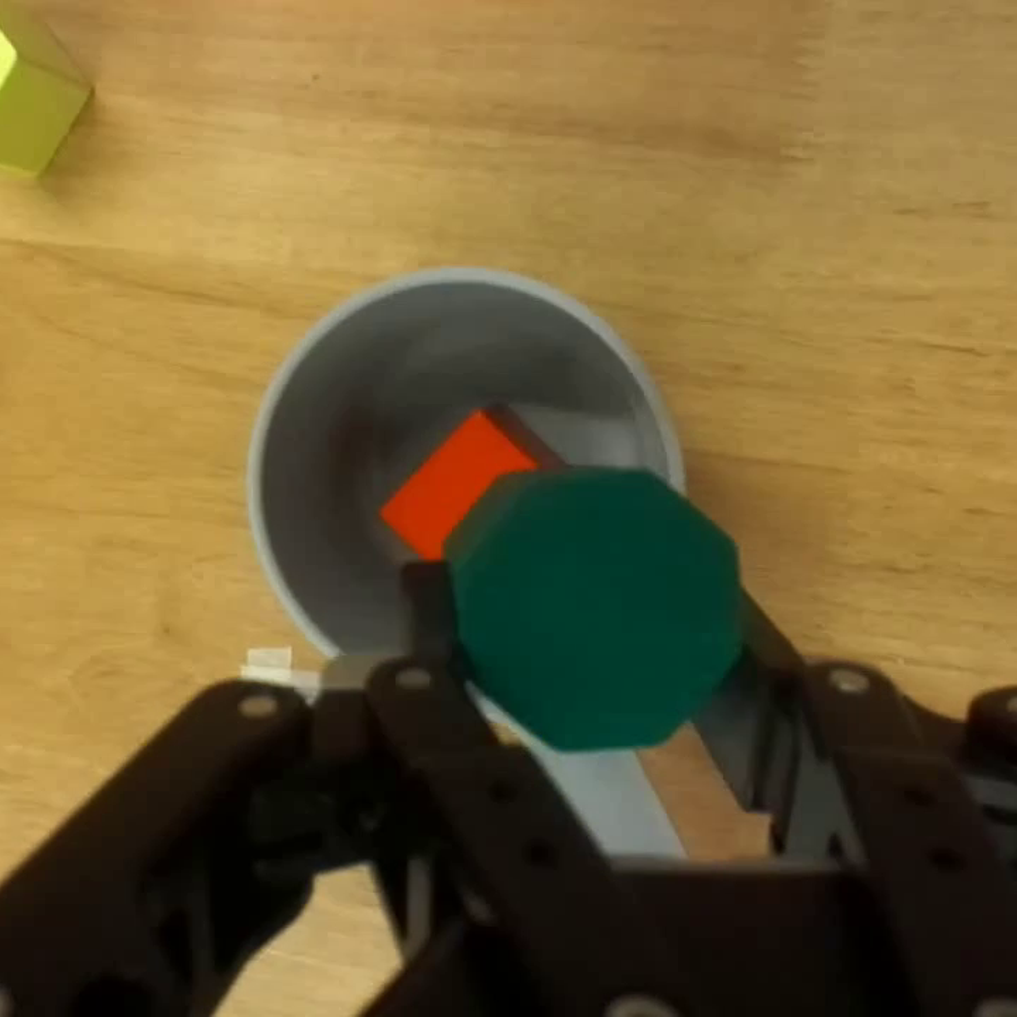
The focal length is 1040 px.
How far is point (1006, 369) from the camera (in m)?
0.227
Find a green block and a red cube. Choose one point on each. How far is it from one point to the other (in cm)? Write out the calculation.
Green block: at (599, 609), depth ≈ 14.6 cm
Red cube: at (452, 479), depth ≈ 22.4 cm
Offset in the image plane ≈ 2.6 cm
Depth offset = 22.4 - 14.6 = 7.8 cm
Distance = sqrt(offset in the image plane^2 + depth offset^2) = sqrt(2.6^2 + 7.8^2) = 8.2 cm
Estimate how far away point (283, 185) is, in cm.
25.9
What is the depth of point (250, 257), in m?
0.264
